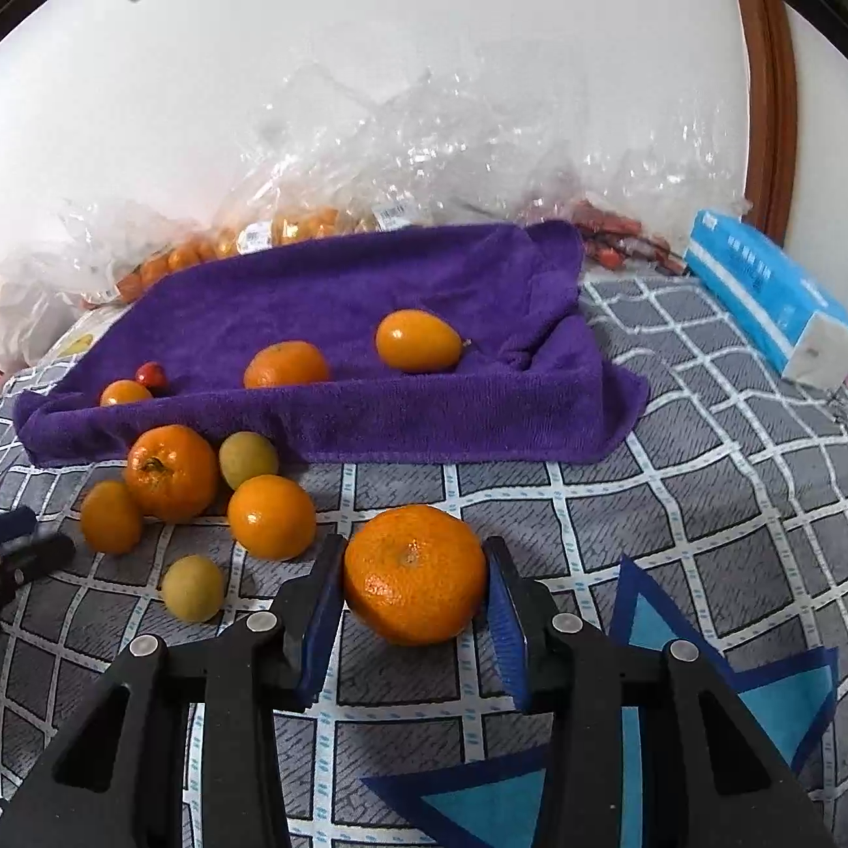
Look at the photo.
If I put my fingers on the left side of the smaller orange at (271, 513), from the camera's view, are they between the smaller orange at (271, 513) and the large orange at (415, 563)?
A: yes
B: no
B
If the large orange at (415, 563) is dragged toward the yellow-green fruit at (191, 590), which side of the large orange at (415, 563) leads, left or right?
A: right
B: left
B
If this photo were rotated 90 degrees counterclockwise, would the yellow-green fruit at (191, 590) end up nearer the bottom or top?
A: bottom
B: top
A
